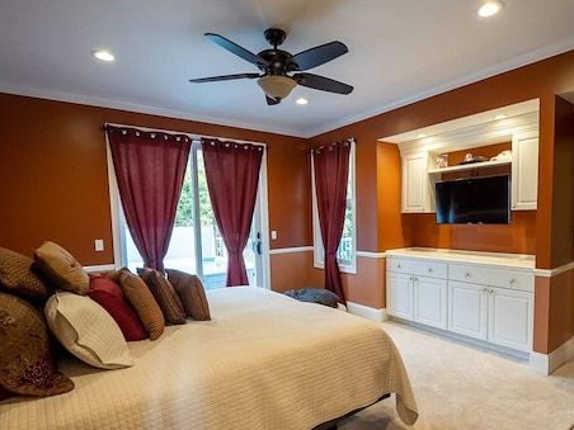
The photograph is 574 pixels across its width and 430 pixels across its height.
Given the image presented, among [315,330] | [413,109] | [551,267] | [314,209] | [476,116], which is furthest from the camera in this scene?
[314,209]

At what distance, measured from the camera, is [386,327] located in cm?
412

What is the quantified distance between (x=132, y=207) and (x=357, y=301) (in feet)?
9.59

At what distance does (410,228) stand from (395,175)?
0.76 meters

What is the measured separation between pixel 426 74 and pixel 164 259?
11.3 ft

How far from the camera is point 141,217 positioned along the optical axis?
4.27 meters

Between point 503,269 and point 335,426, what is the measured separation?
214 centimetres

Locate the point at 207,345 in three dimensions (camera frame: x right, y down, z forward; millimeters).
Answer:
(-405, 691, 1906)

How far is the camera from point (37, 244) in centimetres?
389

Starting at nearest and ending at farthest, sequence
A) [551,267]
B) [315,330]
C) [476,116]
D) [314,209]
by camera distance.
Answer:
[315,330] < [551,267] < [476,116] < [314,209]

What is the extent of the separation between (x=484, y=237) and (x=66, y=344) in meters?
3.94

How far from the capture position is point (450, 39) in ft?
8.68

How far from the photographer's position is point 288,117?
4.80 metres

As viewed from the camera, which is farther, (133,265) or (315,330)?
(133,265)

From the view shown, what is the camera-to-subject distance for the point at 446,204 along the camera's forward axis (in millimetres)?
3980

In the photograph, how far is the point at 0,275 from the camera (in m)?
1.61

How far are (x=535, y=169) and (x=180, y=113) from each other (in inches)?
153

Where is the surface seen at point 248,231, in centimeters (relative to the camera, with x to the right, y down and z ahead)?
(-48, 24, 490)

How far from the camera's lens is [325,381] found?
185 centimetres

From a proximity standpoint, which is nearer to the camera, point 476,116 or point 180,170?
point 476,116

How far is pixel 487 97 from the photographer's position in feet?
10.3

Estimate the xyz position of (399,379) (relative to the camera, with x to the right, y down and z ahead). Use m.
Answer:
(0.69, 1.00, 2.04)

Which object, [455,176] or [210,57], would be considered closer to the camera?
[210,57]
